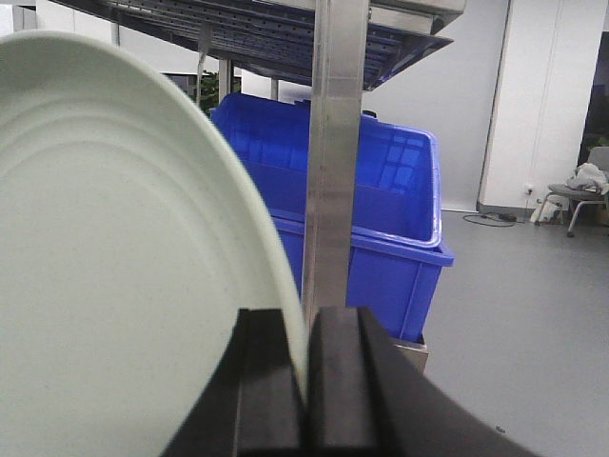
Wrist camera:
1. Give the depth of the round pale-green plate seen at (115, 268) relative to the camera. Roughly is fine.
16 centimetres.
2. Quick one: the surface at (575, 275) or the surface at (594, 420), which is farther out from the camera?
The surface at (575, 275).
